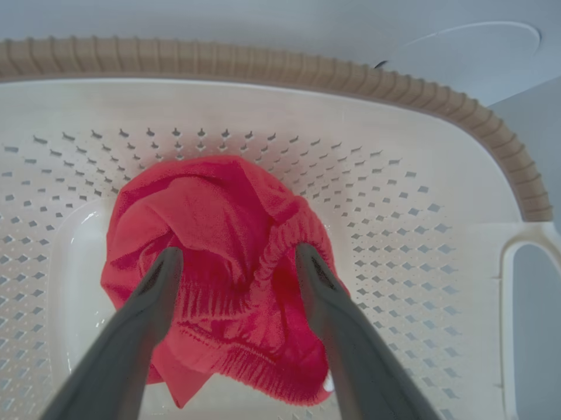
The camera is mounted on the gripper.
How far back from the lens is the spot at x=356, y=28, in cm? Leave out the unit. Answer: 17.2
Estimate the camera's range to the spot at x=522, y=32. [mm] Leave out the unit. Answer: 196
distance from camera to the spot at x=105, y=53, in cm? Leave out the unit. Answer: 9.9
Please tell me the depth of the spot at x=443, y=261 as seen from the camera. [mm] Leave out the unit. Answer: 148
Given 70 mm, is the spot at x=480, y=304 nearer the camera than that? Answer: nope
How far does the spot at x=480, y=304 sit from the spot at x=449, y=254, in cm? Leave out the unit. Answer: 2.6
